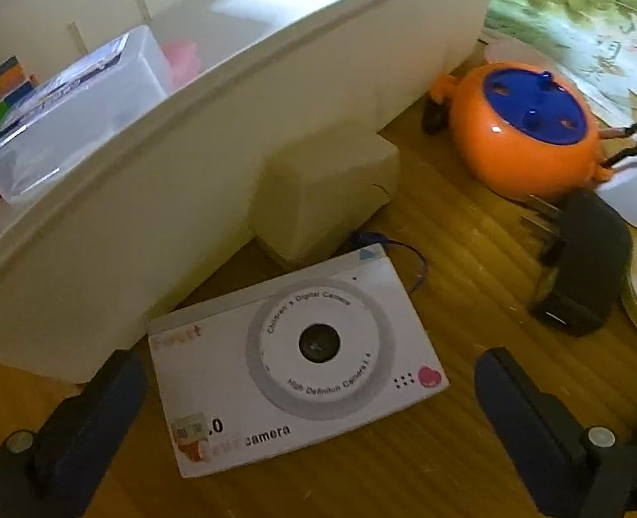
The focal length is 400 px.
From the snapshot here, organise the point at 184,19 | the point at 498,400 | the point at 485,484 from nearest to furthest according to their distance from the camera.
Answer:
the point at 498,400 < the point at 485,484 < the point at 184,19

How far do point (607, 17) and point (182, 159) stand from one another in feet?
1.089

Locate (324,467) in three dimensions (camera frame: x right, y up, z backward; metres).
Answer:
(0.002, -0.072, -0.127)

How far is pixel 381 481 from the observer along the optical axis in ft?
0.406

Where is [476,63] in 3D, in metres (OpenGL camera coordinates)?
(0.103, 0.124, -0.225)

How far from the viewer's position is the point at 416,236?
16.7 centimetres

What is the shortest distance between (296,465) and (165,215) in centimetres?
9.3

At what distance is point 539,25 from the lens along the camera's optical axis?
0.252 metres

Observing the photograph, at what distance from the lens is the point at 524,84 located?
163mm

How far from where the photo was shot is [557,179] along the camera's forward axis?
14.7 cm

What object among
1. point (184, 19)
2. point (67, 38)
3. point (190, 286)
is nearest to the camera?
point (190, 286)

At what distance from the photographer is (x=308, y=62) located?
112mm

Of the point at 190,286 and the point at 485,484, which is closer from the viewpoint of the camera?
the point at 485,484

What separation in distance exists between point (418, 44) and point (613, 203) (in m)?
0.123

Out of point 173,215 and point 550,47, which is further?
point 550,47

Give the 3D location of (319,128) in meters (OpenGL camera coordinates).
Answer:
(0.000, 0.048, -0.143)

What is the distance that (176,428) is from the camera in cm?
11.7

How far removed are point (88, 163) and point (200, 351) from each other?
0.244ft

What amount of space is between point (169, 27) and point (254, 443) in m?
0.293

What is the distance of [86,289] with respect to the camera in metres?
0.102

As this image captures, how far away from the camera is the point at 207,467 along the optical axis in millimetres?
111

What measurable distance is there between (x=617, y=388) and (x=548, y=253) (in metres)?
0.067

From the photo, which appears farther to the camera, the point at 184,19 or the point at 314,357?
the point at 184,19
